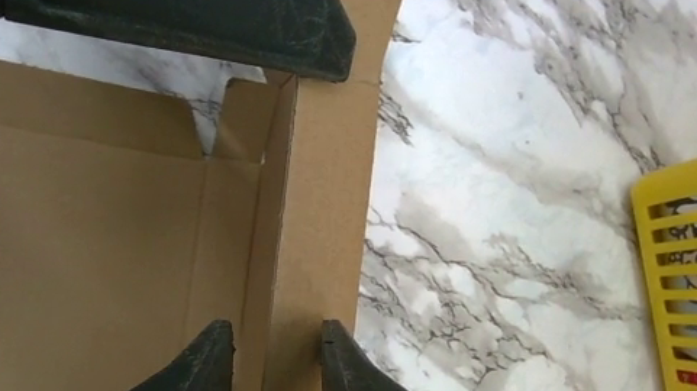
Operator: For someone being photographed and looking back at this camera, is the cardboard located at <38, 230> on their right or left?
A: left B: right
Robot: B: right
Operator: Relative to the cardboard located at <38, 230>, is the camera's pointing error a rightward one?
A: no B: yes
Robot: B: yes
